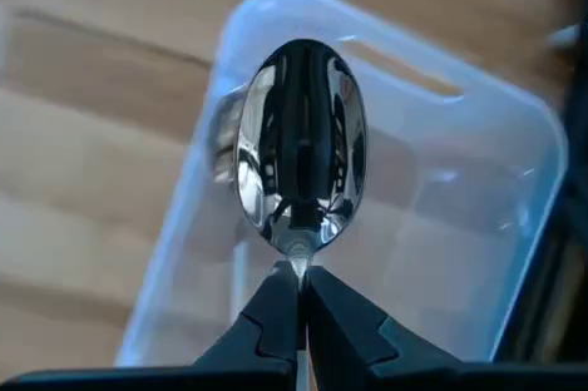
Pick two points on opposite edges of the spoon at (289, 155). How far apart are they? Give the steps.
Physical size ≈ 3.7 cm
Edges: (231, 152), (365, 161)
Apparent size = √((365 − 231)² + (161 − 152)²) = 134 px
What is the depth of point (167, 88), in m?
0.206
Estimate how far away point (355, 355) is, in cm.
6.3
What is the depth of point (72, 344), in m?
0.212
